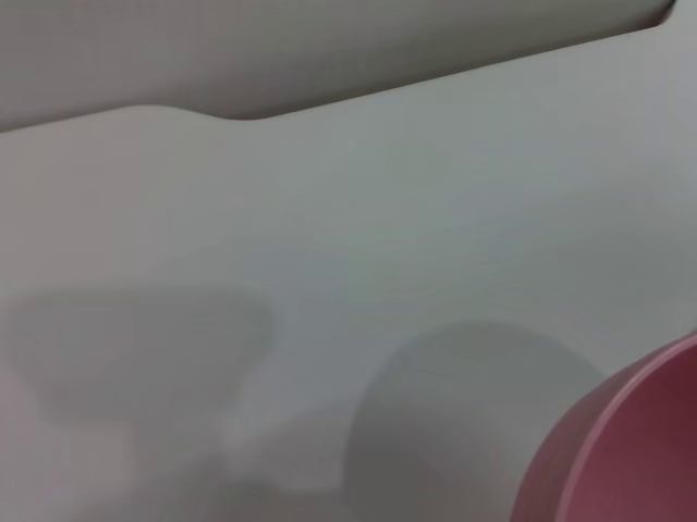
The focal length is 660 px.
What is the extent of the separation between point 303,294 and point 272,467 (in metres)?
0.074

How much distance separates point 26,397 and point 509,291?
20.9cm

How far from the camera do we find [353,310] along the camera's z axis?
291mm

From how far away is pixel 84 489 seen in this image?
0.236m

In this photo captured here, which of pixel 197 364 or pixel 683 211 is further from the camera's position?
pixel 683 211

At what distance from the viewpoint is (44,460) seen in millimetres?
238

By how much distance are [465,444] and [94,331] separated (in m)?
0.156

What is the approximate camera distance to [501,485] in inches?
10.56

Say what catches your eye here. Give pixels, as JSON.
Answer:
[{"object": "pink bowl", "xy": [632, 446]}]

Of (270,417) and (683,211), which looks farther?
(683,211)

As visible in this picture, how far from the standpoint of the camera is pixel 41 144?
0.301m

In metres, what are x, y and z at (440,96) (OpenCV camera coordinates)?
(0.055, -0.093, 0.368)

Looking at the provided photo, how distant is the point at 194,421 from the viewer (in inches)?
10.00

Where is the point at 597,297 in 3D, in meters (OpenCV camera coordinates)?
(0.124, 0.016, 0.323)

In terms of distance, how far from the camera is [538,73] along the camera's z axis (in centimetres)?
39.5

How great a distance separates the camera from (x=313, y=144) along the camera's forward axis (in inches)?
13.07

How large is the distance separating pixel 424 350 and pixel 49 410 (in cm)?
15.0
